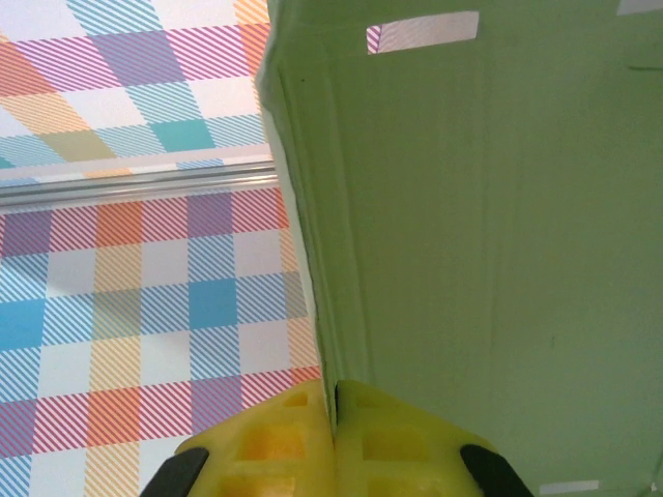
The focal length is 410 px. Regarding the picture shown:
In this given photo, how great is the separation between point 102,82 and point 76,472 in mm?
613

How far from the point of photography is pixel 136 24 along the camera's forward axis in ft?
1.522

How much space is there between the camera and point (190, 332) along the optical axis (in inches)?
28.68

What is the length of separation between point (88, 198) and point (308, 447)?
0.873 metres

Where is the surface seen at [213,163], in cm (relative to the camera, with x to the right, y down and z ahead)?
(-21.6, -16.7, 77.9)

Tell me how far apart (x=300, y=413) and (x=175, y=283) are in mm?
735

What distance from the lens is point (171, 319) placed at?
2.412 feet

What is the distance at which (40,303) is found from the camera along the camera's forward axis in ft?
2.427

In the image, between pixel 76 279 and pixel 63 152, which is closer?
pixel 63 152

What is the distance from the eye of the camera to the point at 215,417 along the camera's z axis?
687 mm

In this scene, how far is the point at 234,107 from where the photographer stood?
24.66 inches

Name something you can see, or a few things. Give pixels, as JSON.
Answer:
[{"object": "green wall", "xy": [477, 260]}]

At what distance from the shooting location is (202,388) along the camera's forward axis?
700 mm

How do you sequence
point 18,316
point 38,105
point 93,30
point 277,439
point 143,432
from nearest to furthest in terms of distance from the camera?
point 277,439, point 93,30, point 38,105, point 143,432, point 18,316

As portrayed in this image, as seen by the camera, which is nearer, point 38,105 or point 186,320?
point 38,105

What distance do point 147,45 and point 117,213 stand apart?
1.295 ft

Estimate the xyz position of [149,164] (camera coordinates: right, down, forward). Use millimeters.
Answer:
(-330, -160, 754)

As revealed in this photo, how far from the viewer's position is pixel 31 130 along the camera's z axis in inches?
24.59
